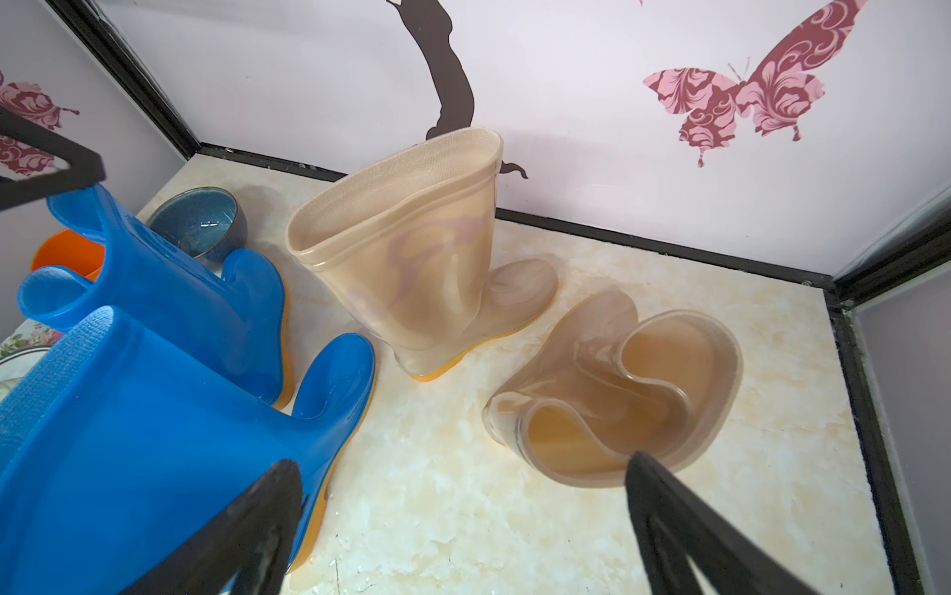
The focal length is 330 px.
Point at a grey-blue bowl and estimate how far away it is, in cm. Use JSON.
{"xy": [199, 219], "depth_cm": 54.6}
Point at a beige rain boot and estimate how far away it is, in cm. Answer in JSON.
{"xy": [391, 236], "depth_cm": 23.5}
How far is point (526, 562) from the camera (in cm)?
34.4
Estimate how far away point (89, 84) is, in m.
0.555
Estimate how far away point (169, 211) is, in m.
0.521
